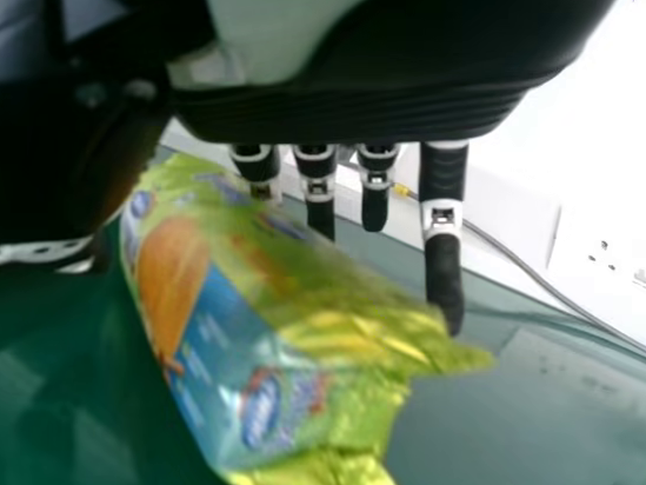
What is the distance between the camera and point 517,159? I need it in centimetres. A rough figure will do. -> 42 centimeters
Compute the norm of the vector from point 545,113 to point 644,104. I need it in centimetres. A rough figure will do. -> 11 centimeters
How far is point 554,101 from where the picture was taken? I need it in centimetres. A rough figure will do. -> 39 centimeters
